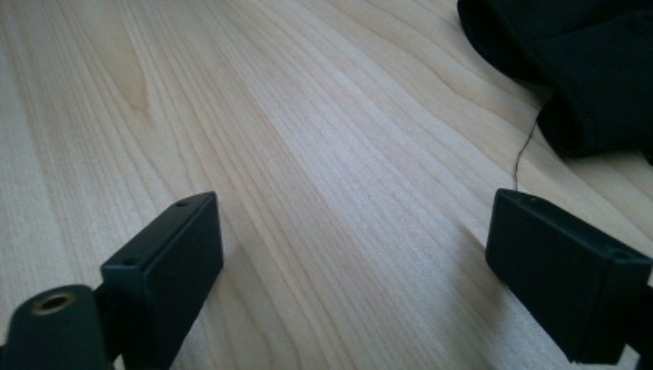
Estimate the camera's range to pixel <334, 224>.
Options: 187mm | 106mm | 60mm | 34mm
106mm

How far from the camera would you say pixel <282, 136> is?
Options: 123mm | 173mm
123mm

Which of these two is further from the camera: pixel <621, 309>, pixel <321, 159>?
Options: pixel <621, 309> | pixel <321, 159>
pixel <321, 159>

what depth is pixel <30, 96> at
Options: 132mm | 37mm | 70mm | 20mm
132mm

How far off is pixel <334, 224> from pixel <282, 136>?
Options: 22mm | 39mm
39mm

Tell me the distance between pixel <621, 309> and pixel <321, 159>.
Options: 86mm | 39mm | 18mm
86mm

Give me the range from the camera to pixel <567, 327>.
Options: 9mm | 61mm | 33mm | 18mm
61mm

